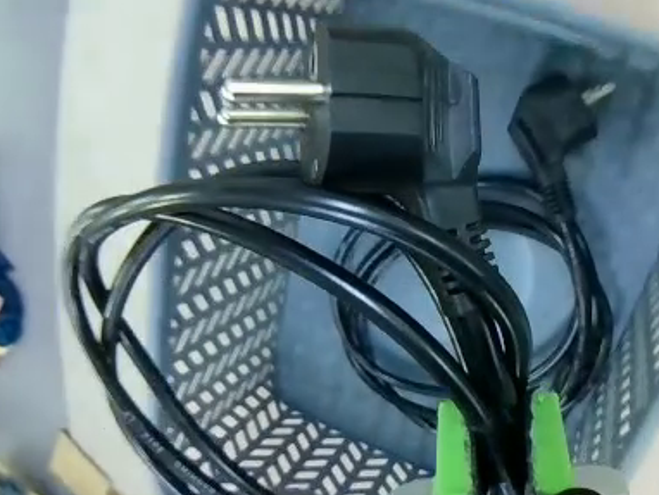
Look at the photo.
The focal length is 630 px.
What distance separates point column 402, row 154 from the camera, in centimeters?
12.0
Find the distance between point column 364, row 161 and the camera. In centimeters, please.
12.1
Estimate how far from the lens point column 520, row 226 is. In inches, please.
12.2
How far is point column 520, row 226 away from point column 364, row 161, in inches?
8.3
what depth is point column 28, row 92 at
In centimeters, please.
181.3
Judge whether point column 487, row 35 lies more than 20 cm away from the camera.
Yep.
